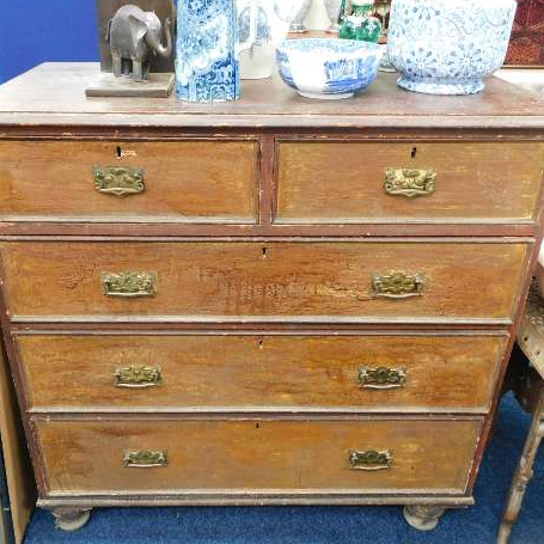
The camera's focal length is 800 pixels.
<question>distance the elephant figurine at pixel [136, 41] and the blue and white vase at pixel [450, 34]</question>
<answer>about 1.9 feet</answer>
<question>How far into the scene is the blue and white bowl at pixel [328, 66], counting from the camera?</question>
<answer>about 4.7 feet</answer>
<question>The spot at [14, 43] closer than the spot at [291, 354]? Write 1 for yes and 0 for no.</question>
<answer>0</answer>
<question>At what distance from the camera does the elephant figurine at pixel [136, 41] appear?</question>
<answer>about 4.8 feet</answer>
